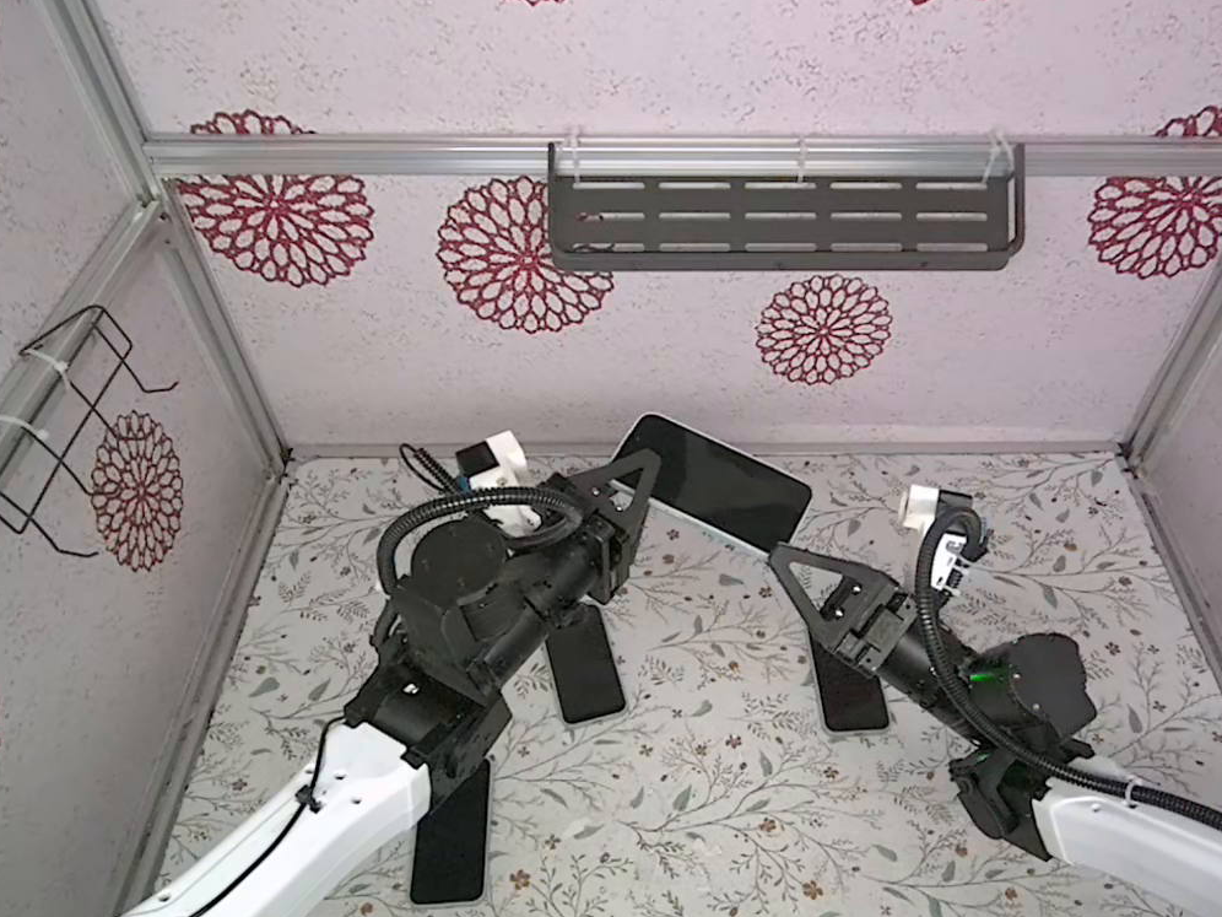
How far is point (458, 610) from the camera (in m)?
0.527
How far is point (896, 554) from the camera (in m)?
1.137
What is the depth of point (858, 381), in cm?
120.9
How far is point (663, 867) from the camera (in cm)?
88.6
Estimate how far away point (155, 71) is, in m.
0.885
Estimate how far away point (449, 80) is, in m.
0.894
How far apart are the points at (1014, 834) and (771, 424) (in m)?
0.731
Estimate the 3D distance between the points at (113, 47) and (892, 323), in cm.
87.3
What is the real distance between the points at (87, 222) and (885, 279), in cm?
84.6
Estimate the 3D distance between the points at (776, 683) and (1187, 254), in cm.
69.2
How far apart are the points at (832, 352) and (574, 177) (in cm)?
41.1
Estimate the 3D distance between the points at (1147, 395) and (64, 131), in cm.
126.7
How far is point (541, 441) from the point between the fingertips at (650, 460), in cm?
8.4
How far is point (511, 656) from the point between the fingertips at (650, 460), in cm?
18.9
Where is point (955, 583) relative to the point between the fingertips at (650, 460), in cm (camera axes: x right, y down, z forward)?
22.2, 9.2, -2.9
